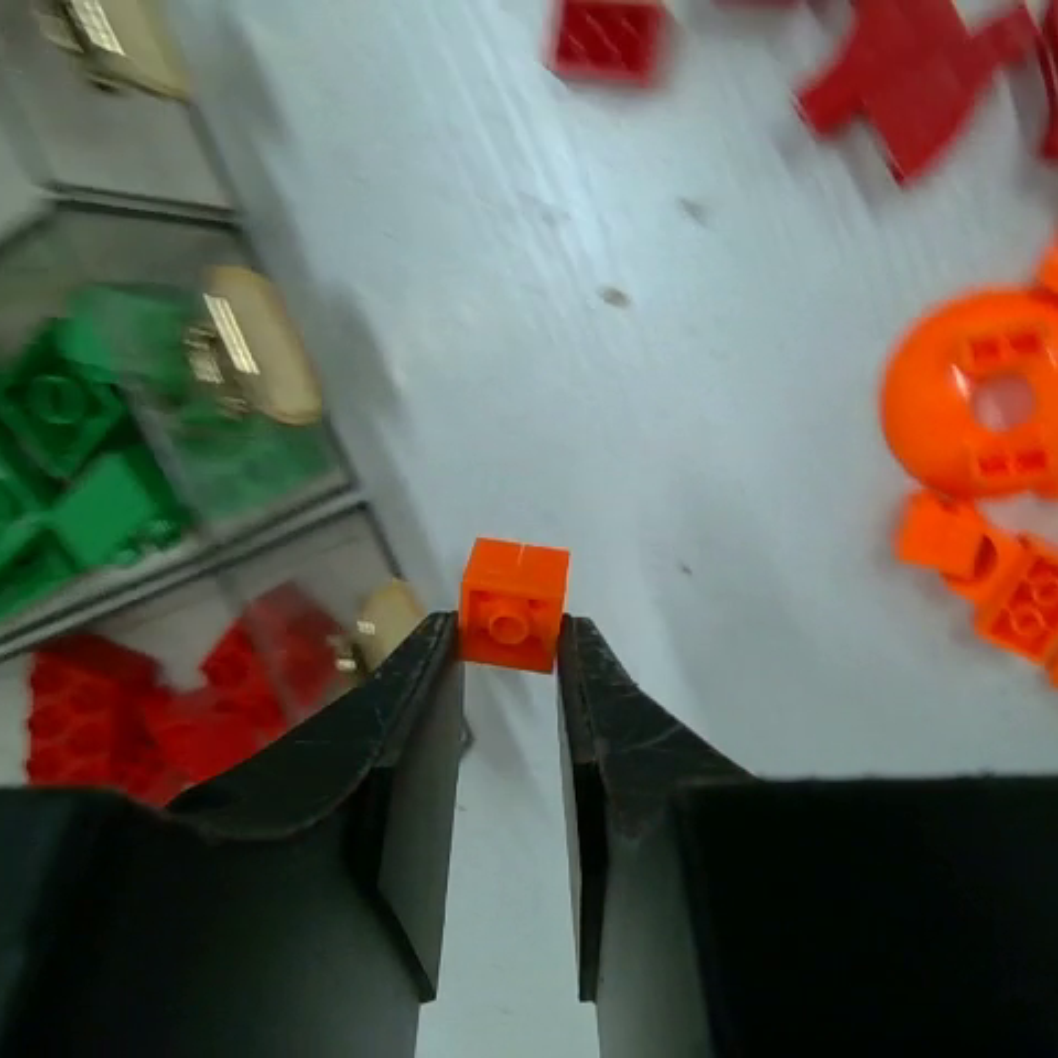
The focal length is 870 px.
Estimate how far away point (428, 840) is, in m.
0.120
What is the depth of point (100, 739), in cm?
26.8
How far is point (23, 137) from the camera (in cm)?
24.3
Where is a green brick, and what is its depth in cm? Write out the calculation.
Pixel: (60, 413)
Opposite edges: (19, 360), (95, 452)
Span in pixels = √((95 − 19)² + (452 − 360)²) = 119 px
Real span ≈ 3.3 cm
Depth = focal length × real span / span in pixels = 870 × 3.3 / 119 = 24.1 cm
